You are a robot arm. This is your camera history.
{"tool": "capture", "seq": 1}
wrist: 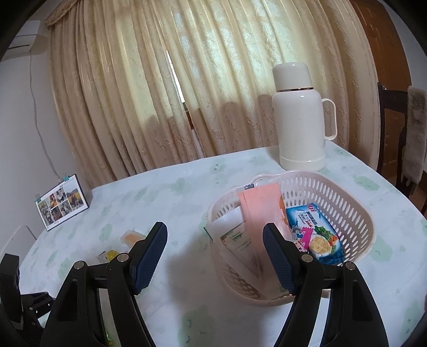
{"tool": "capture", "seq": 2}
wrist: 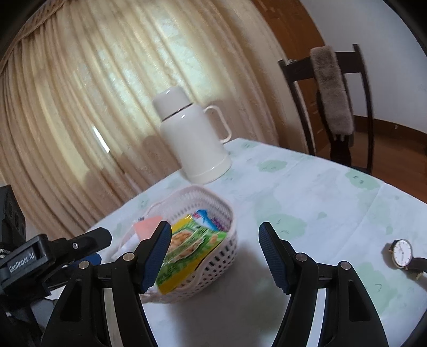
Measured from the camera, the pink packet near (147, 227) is 20.4 centimetres away.
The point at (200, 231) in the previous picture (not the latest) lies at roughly 26.9 centimetres from the camera.
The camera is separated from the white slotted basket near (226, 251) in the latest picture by 15.1 centimetres.
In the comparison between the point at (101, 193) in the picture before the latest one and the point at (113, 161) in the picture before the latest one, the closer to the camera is the point at (101, 193) in the picture before the latest one.
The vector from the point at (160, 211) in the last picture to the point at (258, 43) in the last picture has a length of 114.7 centimetres.
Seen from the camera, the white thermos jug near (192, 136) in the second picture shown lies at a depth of 36.3 centimetres.
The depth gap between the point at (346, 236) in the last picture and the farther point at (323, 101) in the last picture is 35.3 centimetres.
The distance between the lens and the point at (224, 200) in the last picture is 18.7 centimetres.
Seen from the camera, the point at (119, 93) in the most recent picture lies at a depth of 74.5 centimetres.
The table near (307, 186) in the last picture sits 23.5 centimetres from the camera.
